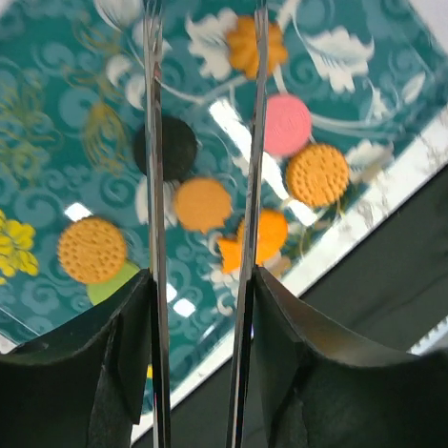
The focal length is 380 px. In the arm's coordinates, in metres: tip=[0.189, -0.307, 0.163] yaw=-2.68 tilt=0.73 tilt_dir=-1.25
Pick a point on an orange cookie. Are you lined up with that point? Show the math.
Orange cookie: at (202, 203)
Where the gripper would land if lowered vertically: (180, 225)
Gap right in the picture ≈ 0.015 m
Gap up in the picture ≈ 0.018 m
Picture right, in the arm's axes = (cos(yaw), sin(yaw)) = (cos(-2.68), sin(-2.68)) = (-0.895, -0.445)
Picture up, in the arm's axes = (-sin(yaw), cos(yaw)) = (0.445, -0.895)
Move = gap right × picture right + gap up × picture up = 0.015 × (-0.895, -0.445) + 0.018 × (0.445, -0.895) = (-0.005, -0.023) m
Target = tip + move = (0.189, -0.307) + (-0.005, -0.023) = (0.184, -0.330) m
Distance to move = √((-0.005)² + (-0.023)²) = 0.024 m
Lined up (within 0.02 m)? 0.024 ≥ 0.02, so no
